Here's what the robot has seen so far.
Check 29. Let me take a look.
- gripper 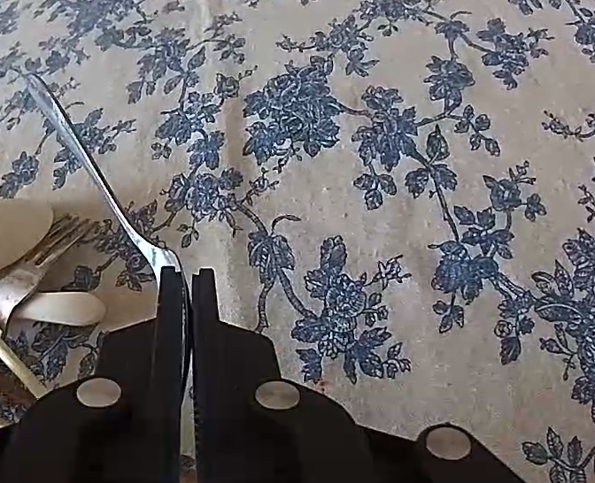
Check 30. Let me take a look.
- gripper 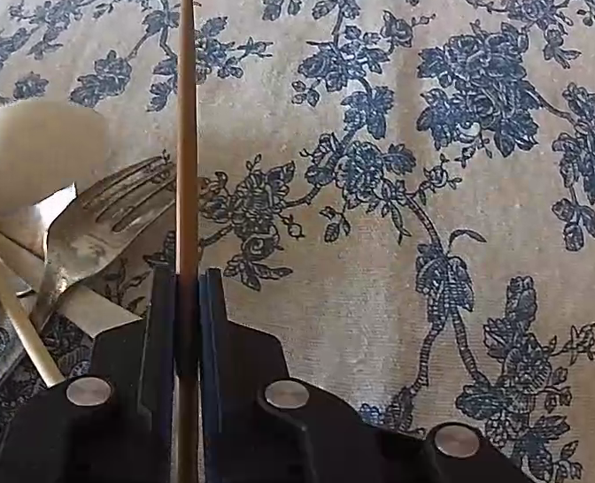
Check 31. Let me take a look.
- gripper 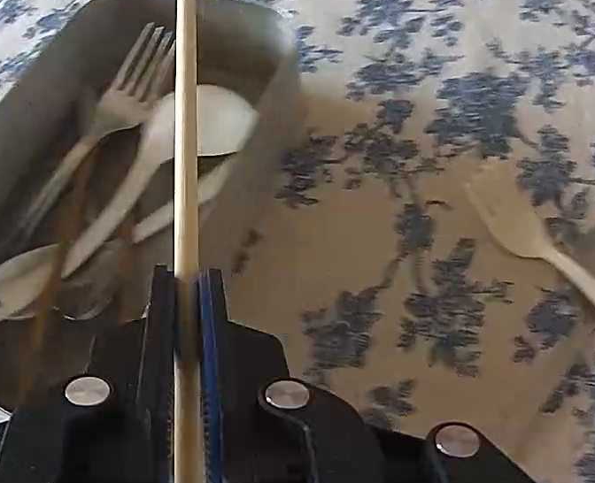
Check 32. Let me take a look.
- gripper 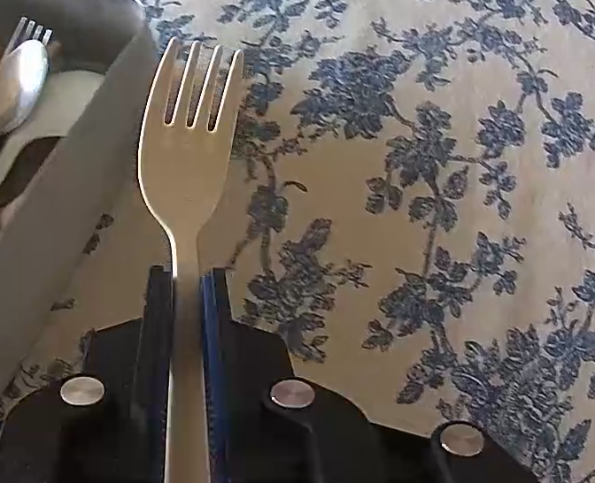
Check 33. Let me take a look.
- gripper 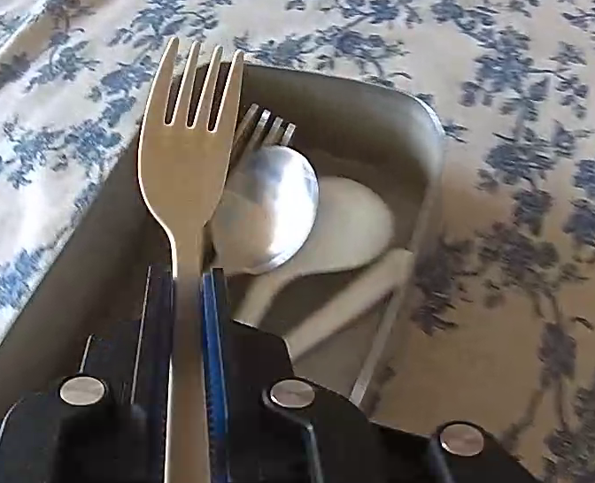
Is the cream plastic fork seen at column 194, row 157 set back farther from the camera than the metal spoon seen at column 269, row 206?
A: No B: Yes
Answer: A
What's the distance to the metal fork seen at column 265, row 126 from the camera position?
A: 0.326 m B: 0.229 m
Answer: B
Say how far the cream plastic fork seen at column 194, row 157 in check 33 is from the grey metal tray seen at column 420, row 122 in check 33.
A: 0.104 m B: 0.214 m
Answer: A
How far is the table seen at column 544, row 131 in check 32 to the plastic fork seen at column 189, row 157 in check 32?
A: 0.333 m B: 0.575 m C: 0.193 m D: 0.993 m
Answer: C
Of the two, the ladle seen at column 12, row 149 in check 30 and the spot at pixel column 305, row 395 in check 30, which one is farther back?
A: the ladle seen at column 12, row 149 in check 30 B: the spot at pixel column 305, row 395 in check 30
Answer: A
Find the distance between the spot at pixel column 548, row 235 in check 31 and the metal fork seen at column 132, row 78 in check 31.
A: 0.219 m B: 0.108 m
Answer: A
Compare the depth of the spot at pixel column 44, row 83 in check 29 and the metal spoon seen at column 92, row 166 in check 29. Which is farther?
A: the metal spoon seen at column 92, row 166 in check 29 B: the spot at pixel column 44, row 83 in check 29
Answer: B
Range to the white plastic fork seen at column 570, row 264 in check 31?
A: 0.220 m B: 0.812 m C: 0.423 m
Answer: A
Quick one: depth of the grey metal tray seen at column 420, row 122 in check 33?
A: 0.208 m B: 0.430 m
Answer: A
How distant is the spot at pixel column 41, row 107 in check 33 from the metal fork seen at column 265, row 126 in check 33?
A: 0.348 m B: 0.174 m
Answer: B
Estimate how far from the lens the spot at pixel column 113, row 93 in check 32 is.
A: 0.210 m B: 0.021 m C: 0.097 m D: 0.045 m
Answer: A
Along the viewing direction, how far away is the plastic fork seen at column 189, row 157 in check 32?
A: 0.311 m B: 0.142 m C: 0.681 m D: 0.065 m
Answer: B
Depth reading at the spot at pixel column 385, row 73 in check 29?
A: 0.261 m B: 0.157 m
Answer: A
